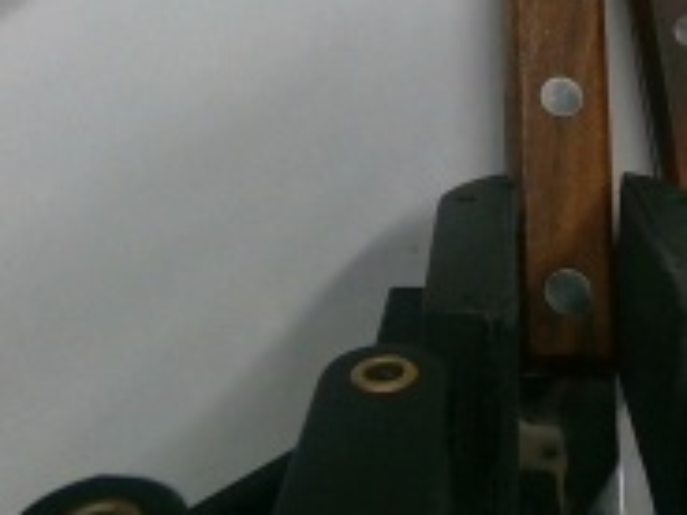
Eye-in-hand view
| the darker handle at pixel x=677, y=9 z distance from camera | 0.107 meters |
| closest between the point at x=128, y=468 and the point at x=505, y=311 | the point at x=505, y=311 |
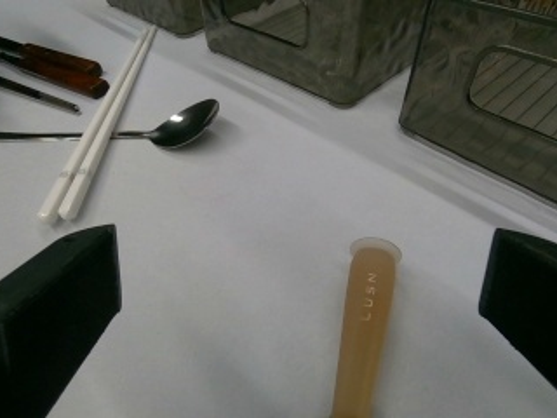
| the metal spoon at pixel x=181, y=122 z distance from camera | 0.224 meters |
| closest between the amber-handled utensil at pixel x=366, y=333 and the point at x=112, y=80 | the amber-handled utensil at pixel x=366, y=333 |
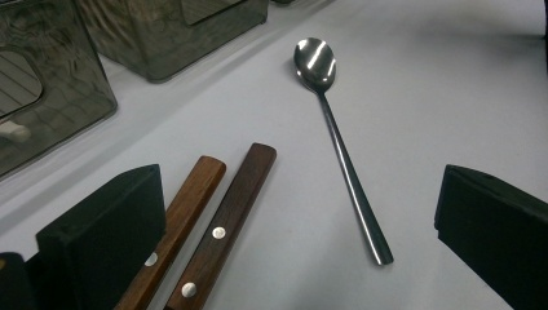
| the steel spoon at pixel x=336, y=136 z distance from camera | 0.192 meters |
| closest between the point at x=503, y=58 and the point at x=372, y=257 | the point at x=372, y=257 |
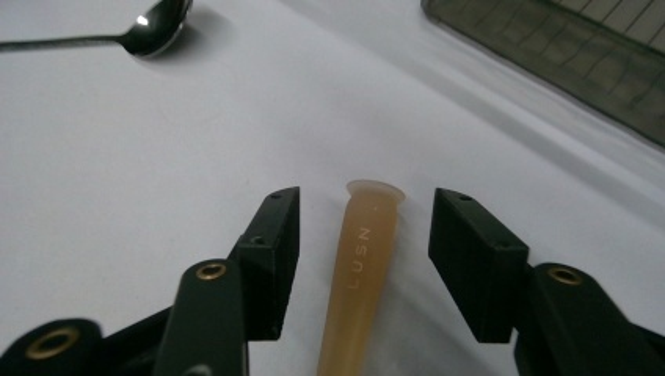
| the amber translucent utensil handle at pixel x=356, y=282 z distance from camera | 0.106 meters |
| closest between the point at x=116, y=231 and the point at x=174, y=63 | the point at x=116, y=231 |
